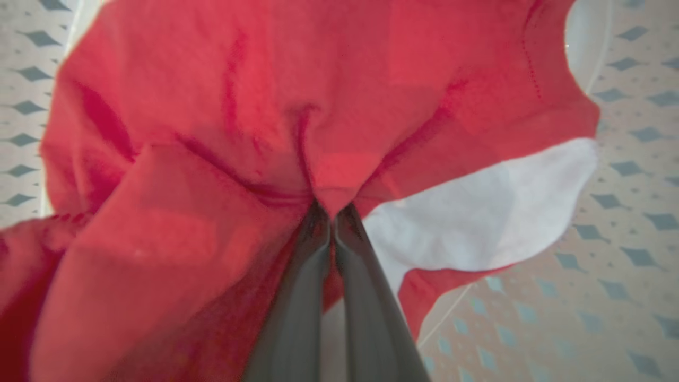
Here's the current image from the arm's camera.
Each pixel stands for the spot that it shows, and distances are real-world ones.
(1) how far away is the point at (602, 87) from the point at (625, 173)
No need to be exact.
Solution: 34 mm
(2) If I drew a straight line from the point at (629, 144) to the point at (53, 62), how long would it be? No need to be exact.
Solution: 203 mm
(3) Tell me the distance from the camera to the point at (53, 62). No need to be exact.
Solution: 87 mm
(4) How much distance separates the camera from the point at (625, 173)? No need to be exact.
Solution: 83 mm
(5) The point at (625, 131) — depth? No need to be exact.
Solution: 84 mm
